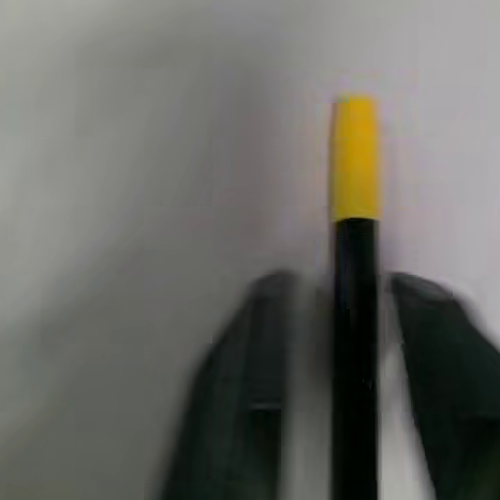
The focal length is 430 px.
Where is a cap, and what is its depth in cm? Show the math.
Location: (355, 159)
Opposite edges: (329, 158), (381, 158)
Size in pixels = 381 − 329 = 52 px
Actual size ≈ 1.3 cm
Depth = focal length × actual size ÷ size in pixels = 430 × 1.3 ÷ 52 = 10.8 cm
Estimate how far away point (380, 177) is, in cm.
11.5
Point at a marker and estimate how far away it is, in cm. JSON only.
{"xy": [355, 353], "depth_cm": 9.0}
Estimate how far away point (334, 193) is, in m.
0.107
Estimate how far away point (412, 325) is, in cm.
7.8
